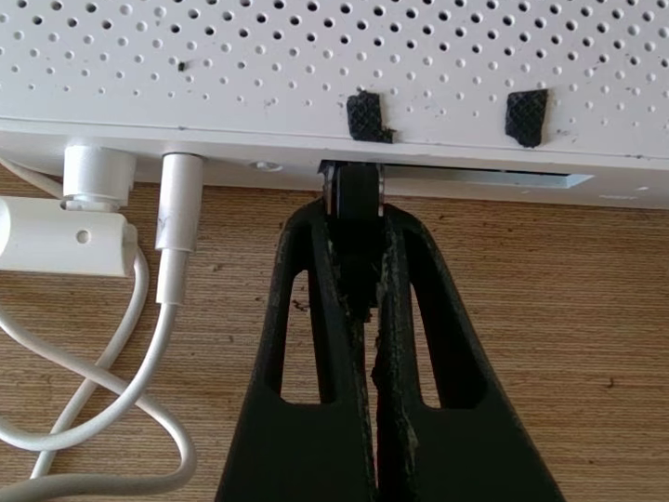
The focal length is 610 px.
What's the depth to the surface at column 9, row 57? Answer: 0.104 metres.
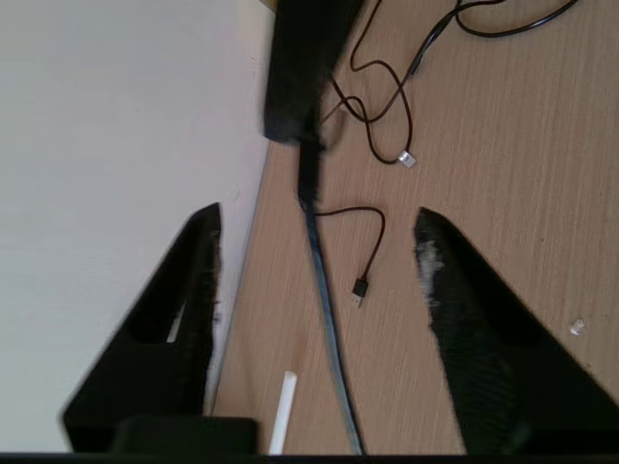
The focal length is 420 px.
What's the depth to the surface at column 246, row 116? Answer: 0.567 metres.
